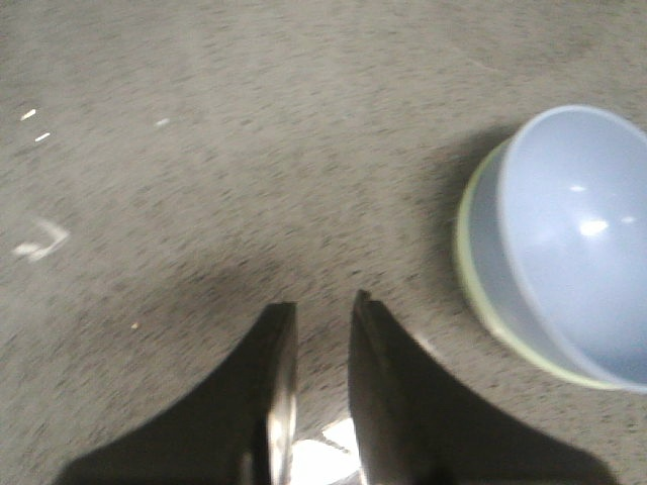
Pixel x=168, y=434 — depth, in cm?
Around 6.6 cm.

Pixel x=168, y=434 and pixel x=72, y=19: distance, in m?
Around 0.315 m.

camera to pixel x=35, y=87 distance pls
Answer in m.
Around 0.293 m.

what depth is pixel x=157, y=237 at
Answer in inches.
Around 11.0 in.

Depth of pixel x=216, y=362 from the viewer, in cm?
Around 26.5 cm.

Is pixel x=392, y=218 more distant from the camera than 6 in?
Yes.

